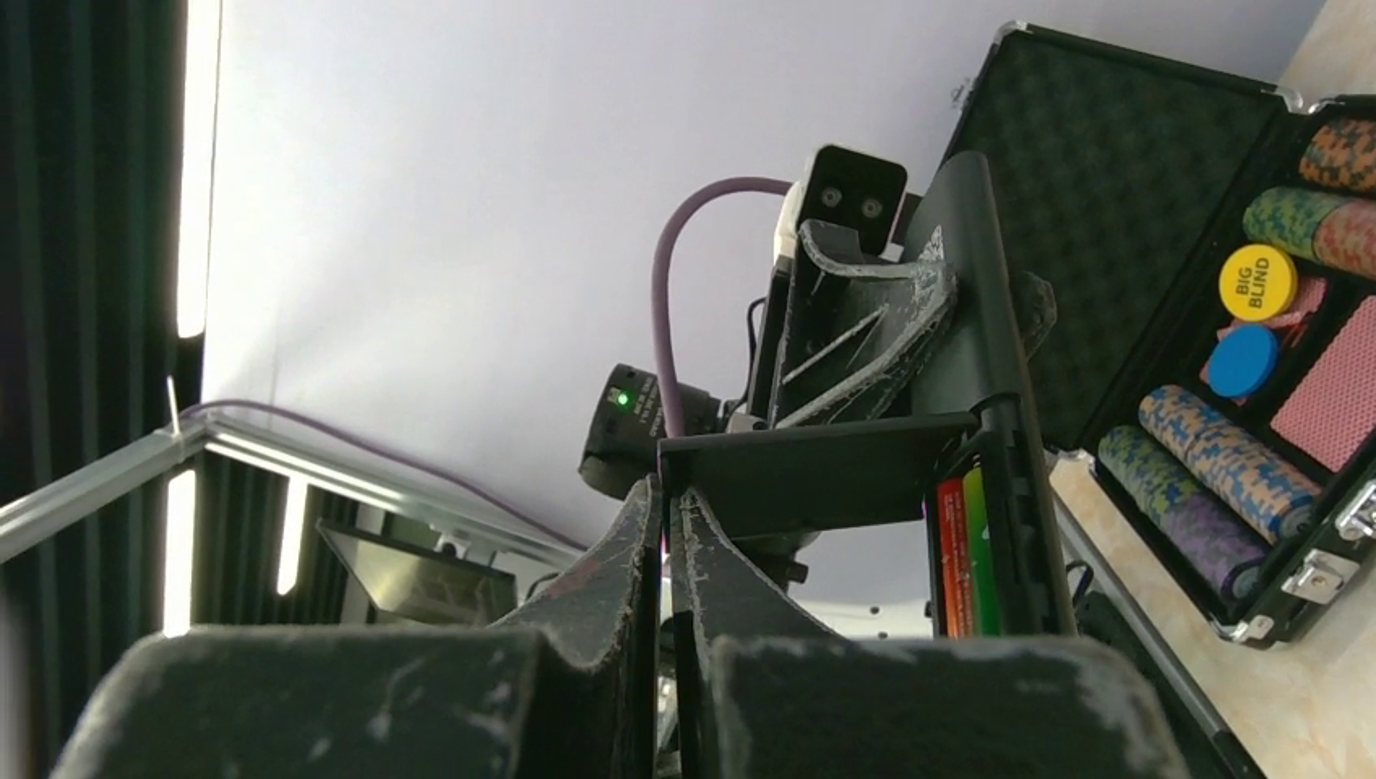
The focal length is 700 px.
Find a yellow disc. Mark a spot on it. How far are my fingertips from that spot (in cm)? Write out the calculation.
Where the fingertips would meet: pixel (669, 491), depth ≈ 14.9 cm
Yellow disc: pixel (1258, 279), depth ≈ 45.5 cm
Ahead = object depth - fingertip depth = 45.5 - 14.9 = 30.6 cm
Right of the fingertips ≈ 37.8 cm
Down from the fingertips ≈ -9.6 cm
Distance = sqrt(ahead^2 + right^2 + down^2) = sqrt(30.6^2 + 37.8^2 + (-9.6)^2) = 49.6 cm
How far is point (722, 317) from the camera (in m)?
0.732
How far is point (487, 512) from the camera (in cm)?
85.1
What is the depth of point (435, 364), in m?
0.794
